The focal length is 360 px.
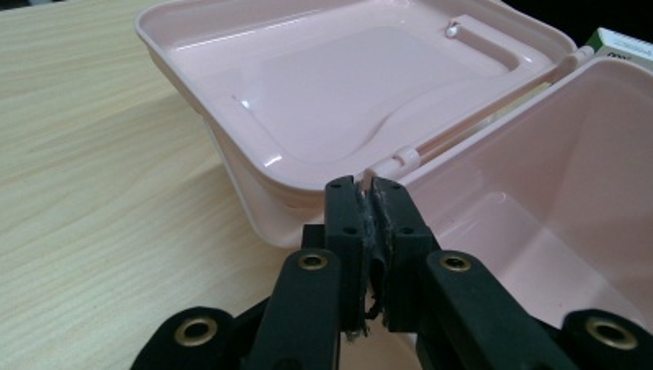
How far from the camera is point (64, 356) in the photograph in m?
0.18

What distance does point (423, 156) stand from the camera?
0.14m

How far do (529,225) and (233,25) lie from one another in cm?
26.1

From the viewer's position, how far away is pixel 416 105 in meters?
0.18

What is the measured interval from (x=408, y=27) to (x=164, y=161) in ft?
0.67

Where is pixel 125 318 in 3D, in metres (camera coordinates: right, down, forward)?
(-0.111, 0.073, 0.194)

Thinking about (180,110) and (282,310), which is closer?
(282,310)

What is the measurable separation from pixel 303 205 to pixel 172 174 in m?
0.16

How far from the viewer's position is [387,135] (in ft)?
0.54

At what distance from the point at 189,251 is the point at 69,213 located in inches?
3.14

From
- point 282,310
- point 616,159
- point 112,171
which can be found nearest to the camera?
point 282,310

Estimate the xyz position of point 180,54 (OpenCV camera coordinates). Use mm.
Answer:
(-82, -73, 200)

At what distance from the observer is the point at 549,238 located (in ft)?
0.89

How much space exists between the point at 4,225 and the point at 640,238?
400 millimetres

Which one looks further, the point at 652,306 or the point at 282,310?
the point at 652,306

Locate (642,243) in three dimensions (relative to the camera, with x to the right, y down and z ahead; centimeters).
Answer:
(20.7, 3.8, 22.8)

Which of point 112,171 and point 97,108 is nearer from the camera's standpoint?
point 112,171

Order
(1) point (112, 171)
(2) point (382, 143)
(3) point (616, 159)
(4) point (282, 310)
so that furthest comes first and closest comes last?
(1) point (112, 171) → (3) point (616, 159) → (2) point (382, 143) → (4) point (282, 310)

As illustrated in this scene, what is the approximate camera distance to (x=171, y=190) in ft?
0.80

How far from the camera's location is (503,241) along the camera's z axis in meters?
0.27

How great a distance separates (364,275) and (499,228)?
231 millimetres

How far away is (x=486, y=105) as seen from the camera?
0.17 metres

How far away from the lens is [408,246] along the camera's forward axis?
0.08 metres
